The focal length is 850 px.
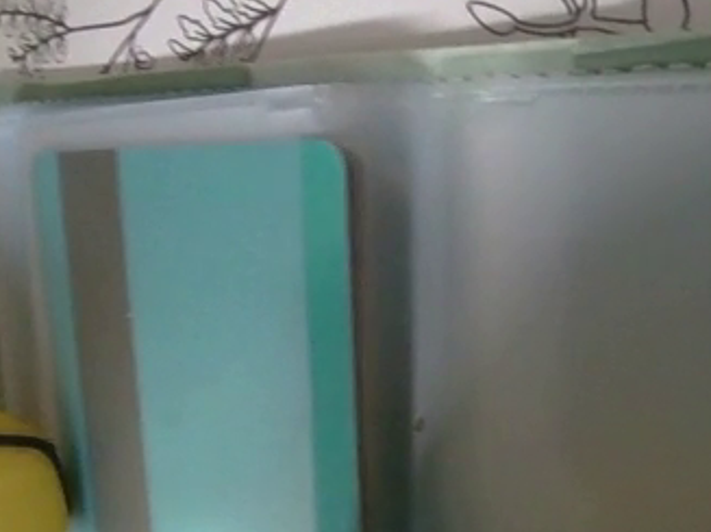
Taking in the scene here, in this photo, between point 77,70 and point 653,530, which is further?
point 77,70

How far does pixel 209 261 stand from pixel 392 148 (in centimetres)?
2.9

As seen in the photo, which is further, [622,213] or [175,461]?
[175,461]

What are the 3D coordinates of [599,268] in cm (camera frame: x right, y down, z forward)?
(2.4, 0.0, 8.4)

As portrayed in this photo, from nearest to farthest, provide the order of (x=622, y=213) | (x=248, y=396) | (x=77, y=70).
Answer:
(x=622, y=213)
(x=248, y=396)
(x=77, y=70)

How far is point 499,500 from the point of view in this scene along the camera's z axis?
0.307 ft

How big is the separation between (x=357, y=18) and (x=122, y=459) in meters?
0.069

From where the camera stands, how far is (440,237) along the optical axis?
94 millimetres

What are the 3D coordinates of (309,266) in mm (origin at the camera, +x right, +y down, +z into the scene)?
(-5, 0, 100)

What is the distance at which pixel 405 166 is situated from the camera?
0.315 feet

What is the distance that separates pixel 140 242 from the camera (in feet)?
0.378

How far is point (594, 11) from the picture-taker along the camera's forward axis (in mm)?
85

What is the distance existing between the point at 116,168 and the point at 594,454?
7.3 centimetres

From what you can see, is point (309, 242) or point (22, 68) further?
point (22, 68)

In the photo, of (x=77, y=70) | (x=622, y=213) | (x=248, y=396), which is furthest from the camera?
(x=77, y=70)

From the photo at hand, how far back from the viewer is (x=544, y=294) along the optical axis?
87mm

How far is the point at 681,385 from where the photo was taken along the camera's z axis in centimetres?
8.1

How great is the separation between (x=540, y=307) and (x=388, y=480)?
30 mm

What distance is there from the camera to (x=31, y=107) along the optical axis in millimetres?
132

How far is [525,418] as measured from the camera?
0.296 ft

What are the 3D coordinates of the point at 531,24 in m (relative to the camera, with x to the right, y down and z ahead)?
(0.018, -0.025, 0.089)
